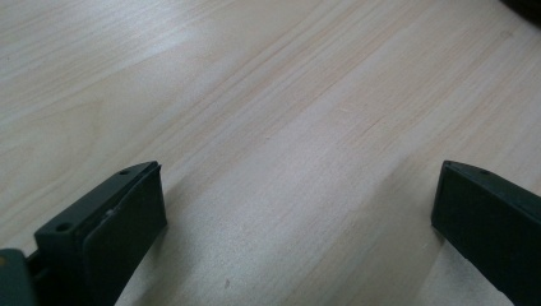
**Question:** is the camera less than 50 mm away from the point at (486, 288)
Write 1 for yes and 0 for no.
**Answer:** 0

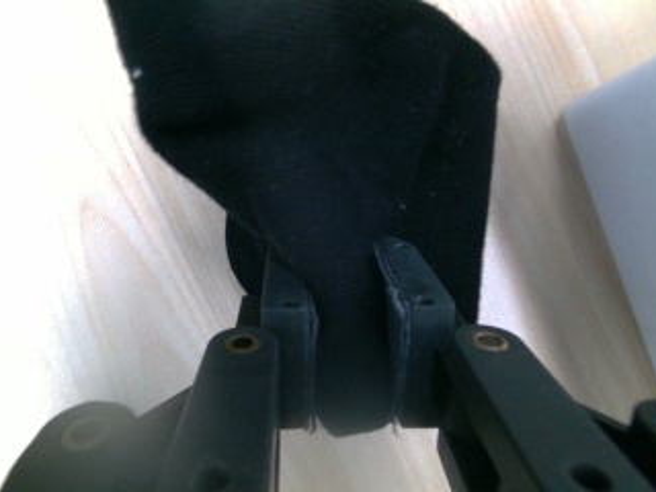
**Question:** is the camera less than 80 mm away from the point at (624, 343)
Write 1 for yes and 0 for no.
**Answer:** 0

